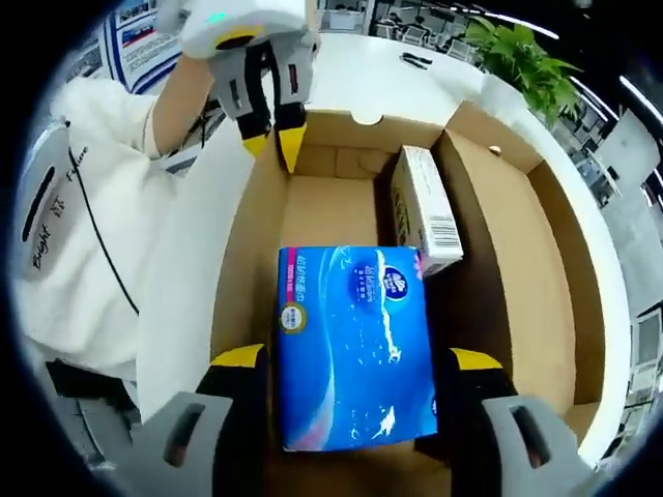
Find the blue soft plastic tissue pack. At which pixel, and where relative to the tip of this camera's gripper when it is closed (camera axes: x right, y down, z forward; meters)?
(354,347), offset (-0.007, -0.003, -0.016)

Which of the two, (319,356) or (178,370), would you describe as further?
(178,370)

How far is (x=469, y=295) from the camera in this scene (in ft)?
0.43

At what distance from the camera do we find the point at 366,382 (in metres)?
0.10

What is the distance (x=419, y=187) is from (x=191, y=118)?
1.038 ft

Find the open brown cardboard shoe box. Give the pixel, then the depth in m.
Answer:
(522, 259), 0.120 m

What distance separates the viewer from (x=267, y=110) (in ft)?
0.49

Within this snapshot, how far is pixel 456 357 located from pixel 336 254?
9.3 cm

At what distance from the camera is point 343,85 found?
1.263ft

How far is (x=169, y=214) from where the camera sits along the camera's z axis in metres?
0.21

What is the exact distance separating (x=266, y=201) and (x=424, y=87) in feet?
1.86

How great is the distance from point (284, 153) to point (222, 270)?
11.7 cm

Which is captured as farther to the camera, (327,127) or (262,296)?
(327,127)

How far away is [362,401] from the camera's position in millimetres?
97

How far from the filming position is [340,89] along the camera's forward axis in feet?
1.22

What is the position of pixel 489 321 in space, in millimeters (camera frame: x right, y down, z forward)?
(87, 42, 108)

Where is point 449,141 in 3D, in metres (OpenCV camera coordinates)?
(0.091, -0.100, 0.164)

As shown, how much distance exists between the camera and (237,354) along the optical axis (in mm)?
87
